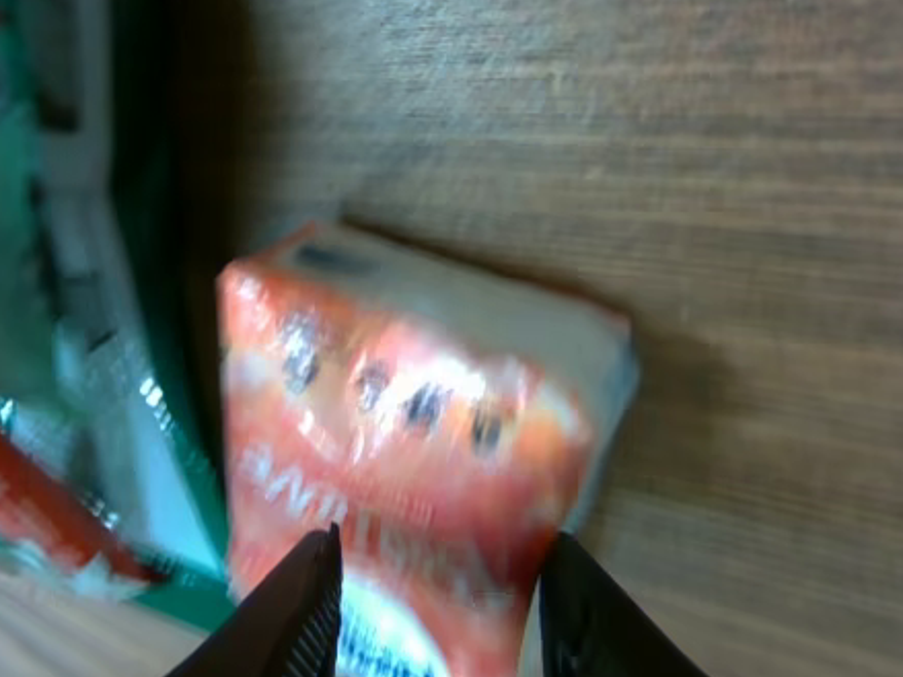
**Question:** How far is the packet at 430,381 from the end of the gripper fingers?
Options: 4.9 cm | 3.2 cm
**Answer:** 3.2 cm

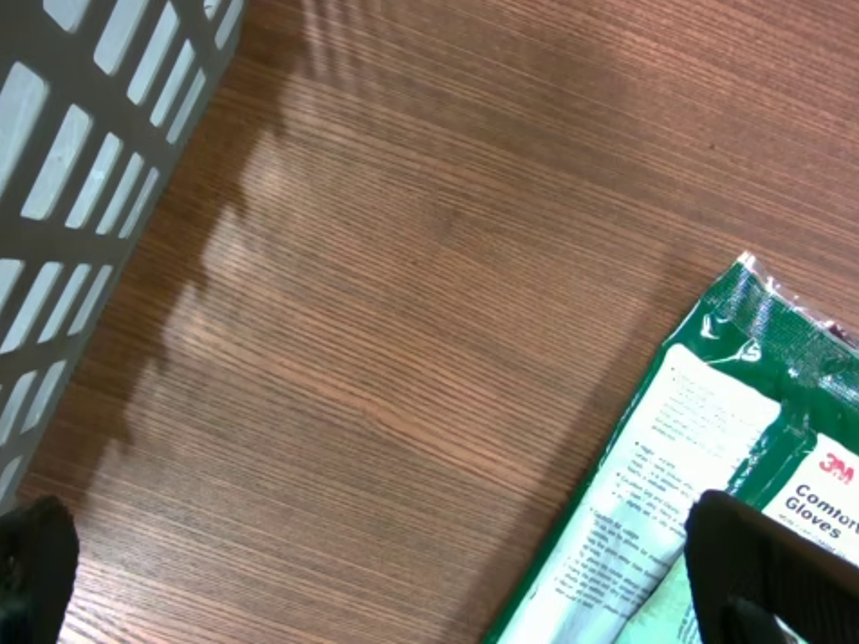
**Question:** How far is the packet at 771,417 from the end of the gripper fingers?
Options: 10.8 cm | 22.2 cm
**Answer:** 22.2 cm

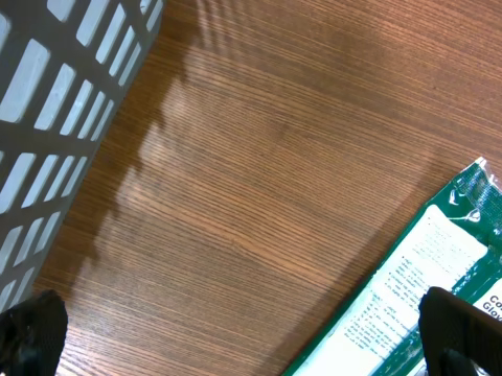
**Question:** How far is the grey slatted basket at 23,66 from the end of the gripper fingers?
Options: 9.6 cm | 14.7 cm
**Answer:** 9.6 cm

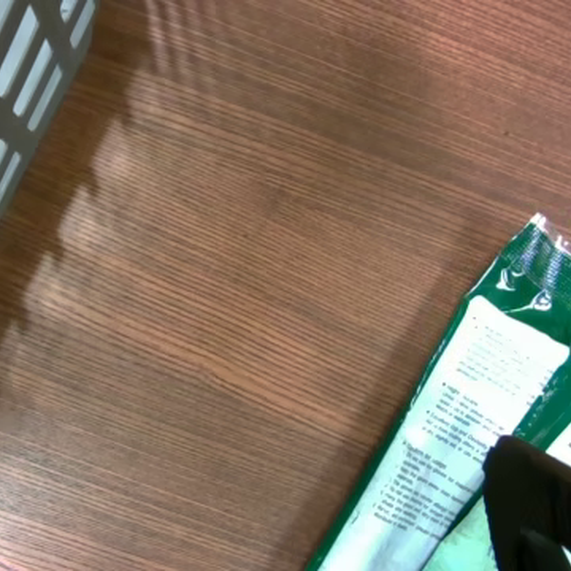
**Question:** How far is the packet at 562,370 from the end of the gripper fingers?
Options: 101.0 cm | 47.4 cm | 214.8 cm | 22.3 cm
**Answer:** 22.3 cm

